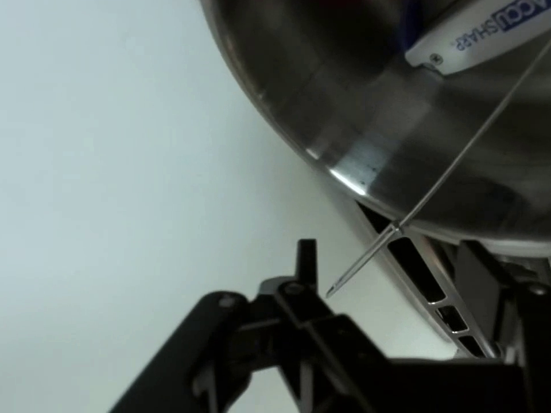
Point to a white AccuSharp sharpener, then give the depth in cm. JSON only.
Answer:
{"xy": [487, 34], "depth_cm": 18.8}

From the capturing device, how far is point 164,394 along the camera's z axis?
83 mm

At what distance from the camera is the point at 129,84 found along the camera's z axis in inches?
13.19

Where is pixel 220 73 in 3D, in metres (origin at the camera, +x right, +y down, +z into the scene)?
(-0.046, -0.111, 0.356)

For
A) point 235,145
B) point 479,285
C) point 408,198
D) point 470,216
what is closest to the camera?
point 479,285

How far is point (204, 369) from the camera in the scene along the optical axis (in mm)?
91

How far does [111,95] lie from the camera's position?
333mm

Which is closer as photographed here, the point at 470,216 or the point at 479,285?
the point at 479,285

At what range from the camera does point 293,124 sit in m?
0.223

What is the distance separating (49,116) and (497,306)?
0.323 metres

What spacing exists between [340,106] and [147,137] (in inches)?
7.12

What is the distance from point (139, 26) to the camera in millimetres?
329

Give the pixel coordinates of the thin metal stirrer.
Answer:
(396, 228)

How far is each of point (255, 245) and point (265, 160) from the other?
0.080m

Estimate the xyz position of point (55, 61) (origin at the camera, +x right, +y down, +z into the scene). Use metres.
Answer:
(-0.159, -0.105, 0.317)

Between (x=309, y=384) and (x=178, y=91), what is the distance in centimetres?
29.3

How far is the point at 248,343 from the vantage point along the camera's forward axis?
11.6 centimetres

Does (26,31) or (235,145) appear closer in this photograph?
(26,31)

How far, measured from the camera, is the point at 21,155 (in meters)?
0.323
